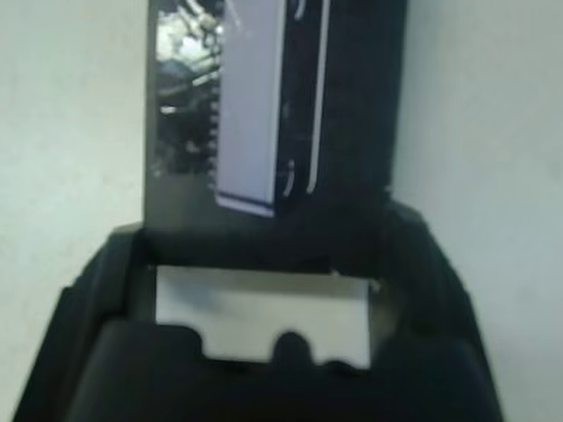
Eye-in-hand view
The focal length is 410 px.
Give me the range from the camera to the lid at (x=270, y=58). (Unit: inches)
I'd say 3.8 inches.
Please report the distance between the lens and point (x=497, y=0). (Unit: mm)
Roughly 130 millimeters from the viewpoint.
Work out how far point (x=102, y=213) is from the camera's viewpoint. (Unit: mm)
Estimated at 117 millimeters.
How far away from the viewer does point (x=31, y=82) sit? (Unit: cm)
Close to 12.3 centimeters.
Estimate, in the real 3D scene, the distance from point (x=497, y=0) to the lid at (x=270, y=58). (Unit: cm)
That's roughly 7.7 centimeters.
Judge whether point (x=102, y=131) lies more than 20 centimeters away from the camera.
no
